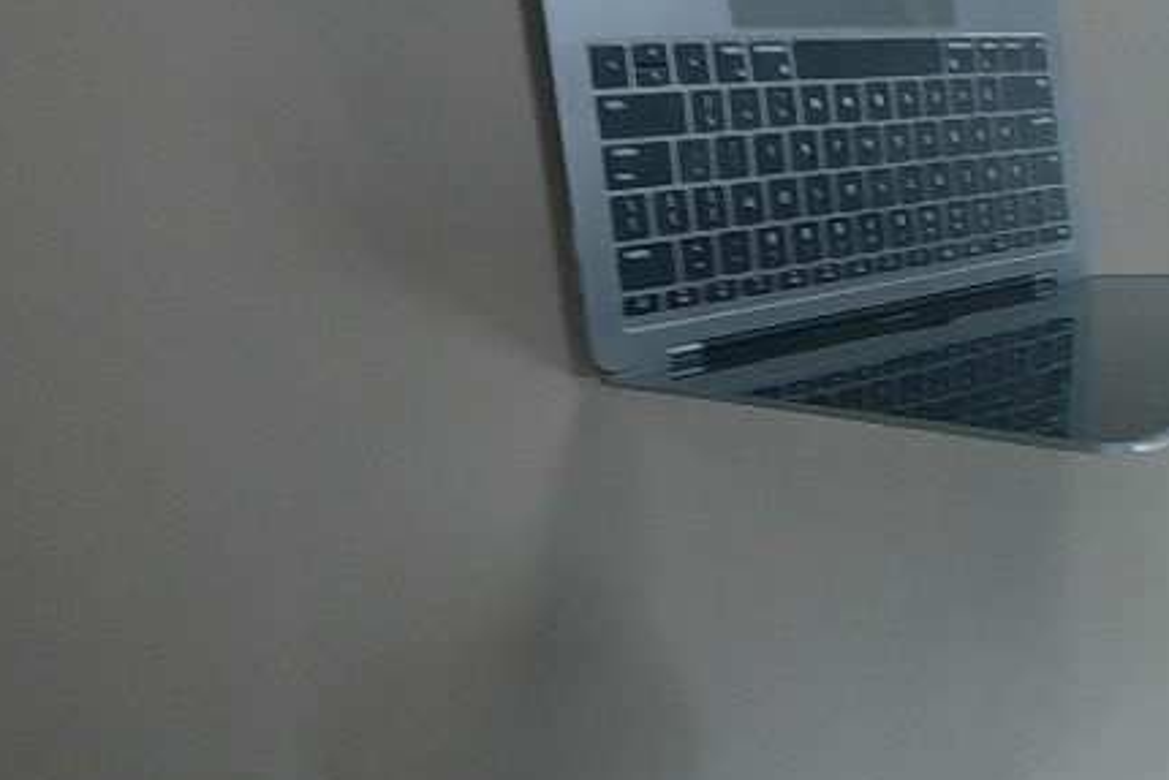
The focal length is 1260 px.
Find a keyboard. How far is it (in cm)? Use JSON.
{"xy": [778, 169], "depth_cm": 50.3}
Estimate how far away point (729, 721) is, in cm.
48.1
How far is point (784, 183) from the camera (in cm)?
50.5
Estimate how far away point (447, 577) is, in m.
0.414
